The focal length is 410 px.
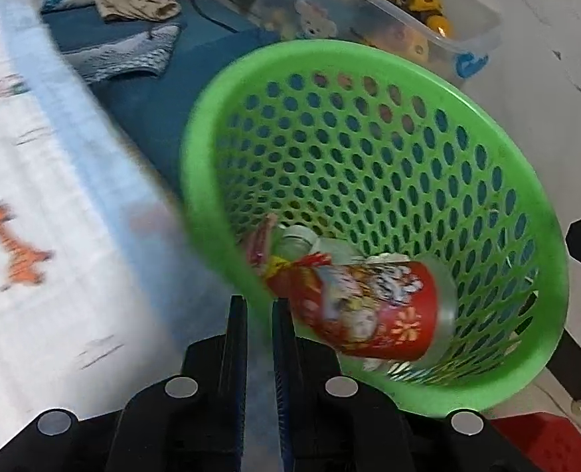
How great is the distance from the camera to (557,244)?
0.256 meters

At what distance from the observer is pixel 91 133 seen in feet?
0.652

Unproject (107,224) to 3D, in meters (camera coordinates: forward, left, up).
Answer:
(0.175, 0.084, 0.005)

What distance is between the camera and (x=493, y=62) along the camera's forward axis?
0.730 meters

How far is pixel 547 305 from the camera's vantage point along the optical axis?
23.3 centimetres

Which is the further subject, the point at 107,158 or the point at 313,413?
the point at 107,158

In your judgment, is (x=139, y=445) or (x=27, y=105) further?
(x=27, y=105)

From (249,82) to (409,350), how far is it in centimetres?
20.8

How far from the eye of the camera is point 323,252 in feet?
1.386

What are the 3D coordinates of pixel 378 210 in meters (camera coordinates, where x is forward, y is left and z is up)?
(0.416, -0.091, 0.026)

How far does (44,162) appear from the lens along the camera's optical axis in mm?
182

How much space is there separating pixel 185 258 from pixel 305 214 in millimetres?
276

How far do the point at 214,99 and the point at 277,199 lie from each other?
0.652 feet

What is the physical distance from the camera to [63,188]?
17.8 centimetres

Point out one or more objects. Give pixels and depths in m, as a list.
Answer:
- cup (364, 307): 0.262 m

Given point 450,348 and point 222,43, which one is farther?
point 222,43

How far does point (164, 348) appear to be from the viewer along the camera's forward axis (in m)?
0.155

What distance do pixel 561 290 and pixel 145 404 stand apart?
270 millimetres
